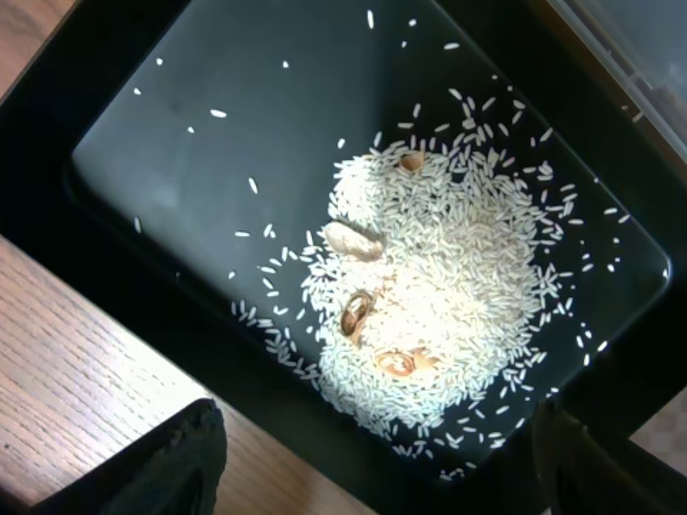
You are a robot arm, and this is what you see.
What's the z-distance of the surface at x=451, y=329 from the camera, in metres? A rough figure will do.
Roughly 0.22 metres from the viewpoint.

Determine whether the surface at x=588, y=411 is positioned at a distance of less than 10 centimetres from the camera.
no

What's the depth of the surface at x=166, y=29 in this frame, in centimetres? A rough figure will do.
19 centimetres.

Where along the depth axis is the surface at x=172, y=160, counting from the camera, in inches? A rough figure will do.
Roughly 8 inches from the viewpoint.

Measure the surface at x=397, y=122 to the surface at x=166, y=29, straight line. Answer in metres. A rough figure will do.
Looks like 0.10 metres.

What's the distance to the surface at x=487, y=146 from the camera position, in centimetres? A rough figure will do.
Maybe 20 centimetres.

